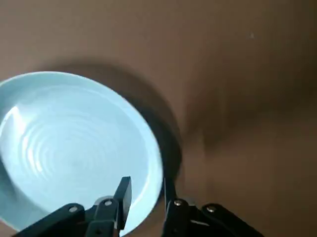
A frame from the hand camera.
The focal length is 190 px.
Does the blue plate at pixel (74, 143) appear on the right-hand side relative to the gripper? nope
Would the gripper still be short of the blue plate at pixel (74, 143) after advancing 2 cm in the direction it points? yep
